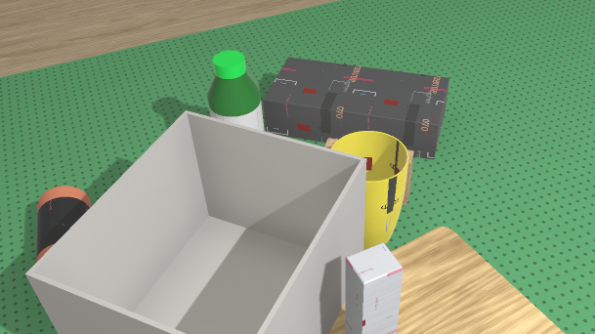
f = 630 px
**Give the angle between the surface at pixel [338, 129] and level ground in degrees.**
90

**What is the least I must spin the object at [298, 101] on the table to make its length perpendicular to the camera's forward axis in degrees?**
17

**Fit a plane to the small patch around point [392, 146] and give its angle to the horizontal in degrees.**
90

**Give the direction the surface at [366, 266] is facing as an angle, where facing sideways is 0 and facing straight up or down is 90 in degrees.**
90

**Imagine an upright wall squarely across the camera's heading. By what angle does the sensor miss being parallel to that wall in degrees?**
42

